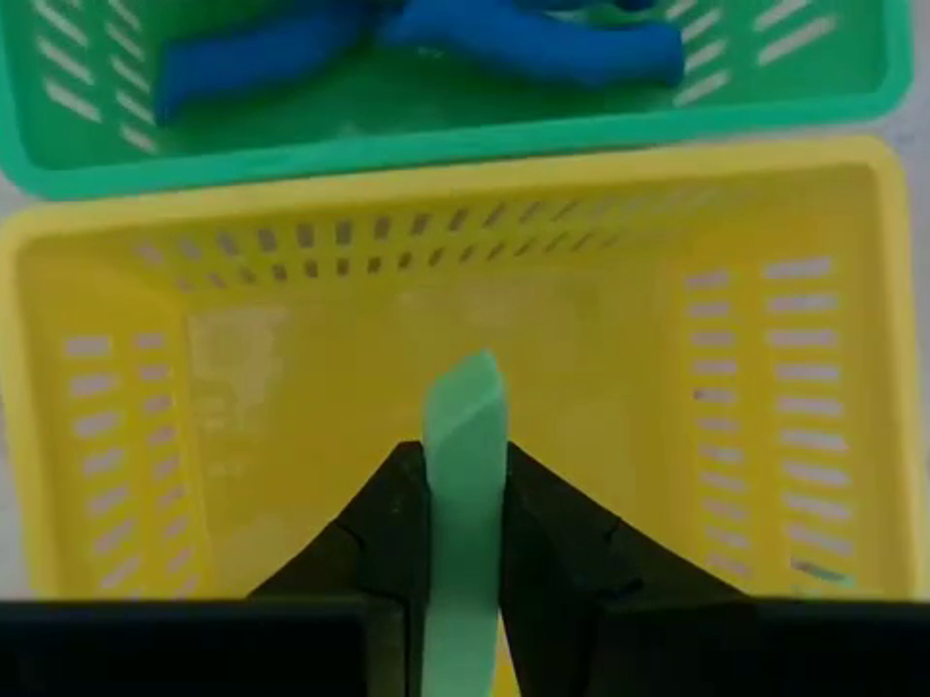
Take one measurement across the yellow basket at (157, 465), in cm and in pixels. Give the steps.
Actual size ≈ 15.3 cm
Opposite edges: (7, 421), (915, 364)
Size in pixels = √((915 − 7)² + (421 − 364)²) = 910 px
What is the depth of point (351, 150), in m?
0.102
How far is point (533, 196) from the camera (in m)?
0.109
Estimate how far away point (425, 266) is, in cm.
15.1
